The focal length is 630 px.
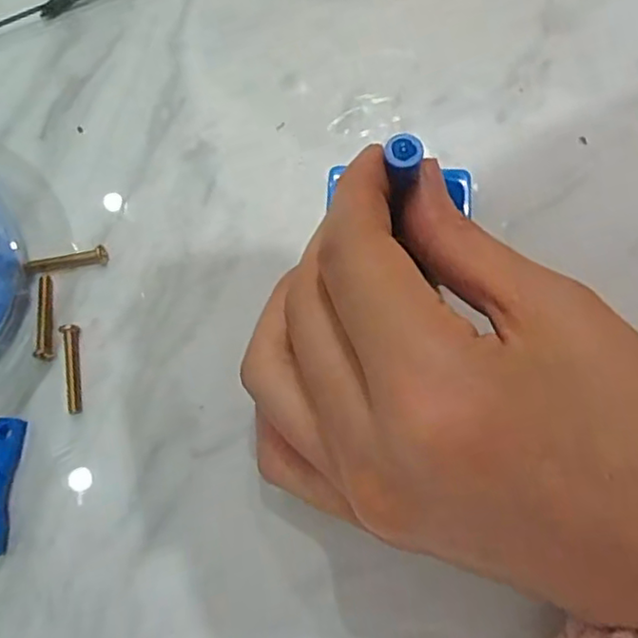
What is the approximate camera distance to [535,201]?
19.7 centimetres

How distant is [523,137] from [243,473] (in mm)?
137

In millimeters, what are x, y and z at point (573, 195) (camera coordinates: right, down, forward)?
(80, -39, 197)

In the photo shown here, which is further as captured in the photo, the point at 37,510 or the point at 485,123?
the point at 485,123

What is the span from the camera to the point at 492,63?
0.693 feet

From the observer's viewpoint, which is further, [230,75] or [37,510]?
[230,75]

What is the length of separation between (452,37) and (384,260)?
0.413 ft

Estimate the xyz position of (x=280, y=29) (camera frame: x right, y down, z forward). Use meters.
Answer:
(-0.013, -0.103, 0.219)

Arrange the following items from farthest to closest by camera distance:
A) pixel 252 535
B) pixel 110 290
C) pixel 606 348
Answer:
pixel 110 290
pixel 252 535
pixel 606 348

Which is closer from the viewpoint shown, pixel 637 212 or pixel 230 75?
pixel 637 212

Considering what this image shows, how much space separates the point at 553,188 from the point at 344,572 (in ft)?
0.43

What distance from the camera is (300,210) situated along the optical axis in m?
0.20

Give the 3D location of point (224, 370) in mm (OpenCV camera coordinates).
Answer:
(-28, 15, 188)

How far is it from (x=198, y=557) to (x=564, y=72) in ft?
0.63

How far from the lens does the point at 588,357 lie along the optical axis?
0.393 ft

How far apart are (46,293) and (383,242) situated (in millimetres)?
118

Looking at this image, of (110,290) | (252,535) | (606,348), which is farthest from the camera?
(110,290)

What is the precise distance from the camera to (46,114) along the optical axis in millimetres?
217

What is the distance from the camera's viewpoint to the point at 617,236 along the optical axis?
0.19 meters

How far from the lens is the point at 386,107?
0.21 meters

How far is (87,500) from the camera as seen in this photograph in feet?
0.59

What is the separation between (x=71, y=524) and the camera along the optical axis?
0.18 metres

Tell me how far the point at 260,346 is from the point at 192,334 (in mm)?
40
